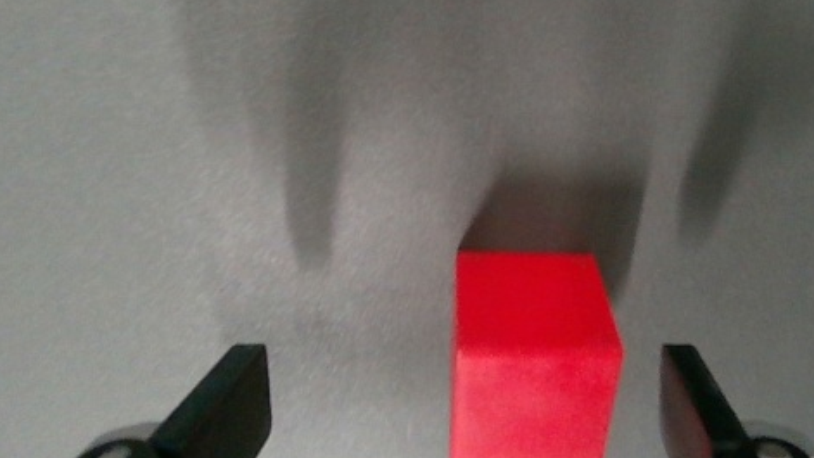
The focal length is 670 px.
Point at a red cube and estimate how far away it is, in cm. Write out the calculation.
Pixel: (538, 346)
Endpoints: (453, 359), (619, 364)
Span in the image = sqrt((619 - 453)^2 + (364 - 359)^2) = 166 px
Real span ≈ 3.3 cm
Depth = focal length * real span / span in the image = 670 * 3.3 / 166 = 13.3 cm
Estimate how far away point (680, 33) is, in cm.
13.9
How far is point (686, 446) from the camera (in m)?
0.126
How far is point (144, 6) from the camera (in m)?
0.131
